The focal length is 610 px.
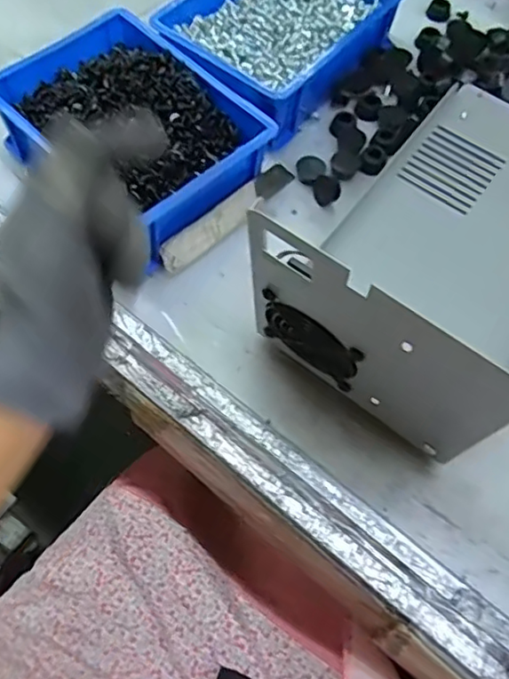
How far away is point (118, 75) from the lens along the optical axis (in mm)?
467

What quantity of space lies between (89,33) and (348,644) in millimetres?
523

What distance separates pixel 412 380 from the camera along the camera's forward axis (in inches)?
15.17

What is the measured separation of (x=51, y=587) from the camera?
49.0 cm

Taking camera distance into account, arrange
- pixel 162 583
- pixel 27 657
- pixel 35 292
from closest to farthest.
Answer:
1. pixel 35 292
2. pixel 27 657
3. pixel 162 583

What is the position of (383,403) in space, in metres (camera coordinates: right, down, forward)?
(0.080, 0.040, 0.389)

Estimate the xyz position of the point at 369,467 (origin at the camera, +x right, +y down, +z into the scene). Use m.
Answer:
(0.075, 0.084, 0.406)

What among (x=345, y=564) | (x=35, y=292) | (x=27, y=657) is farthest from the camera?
(x=27, y=657)

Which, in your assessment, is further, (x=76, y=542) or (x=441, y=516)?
(x=76, y=542)

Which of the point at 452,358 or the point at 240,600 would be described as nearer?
the point at 452,358

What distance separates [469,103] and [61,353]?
376 mm

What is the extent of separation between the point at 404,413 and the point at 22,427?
22.8 cm

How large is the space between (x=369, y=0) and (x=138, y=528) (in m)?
0.516

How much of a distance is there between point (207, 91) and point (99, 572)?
0.395 m

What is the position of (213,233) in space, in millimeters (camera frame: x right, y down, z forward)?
(-32, -82, 470)

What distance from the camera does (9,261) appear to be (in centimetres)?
27.8

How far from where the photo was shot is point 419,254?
0.456 metres

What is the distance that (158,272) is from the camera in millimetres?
463

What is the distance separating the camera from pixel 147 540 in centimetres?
52.5

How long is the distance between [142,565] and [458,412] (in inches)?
11.57

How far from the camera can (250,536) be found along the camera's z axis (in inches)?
21.77

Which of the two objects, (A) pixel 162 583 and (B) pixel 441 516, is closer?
(B) pixel 441 516

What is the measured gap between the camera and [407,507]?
1.296ft
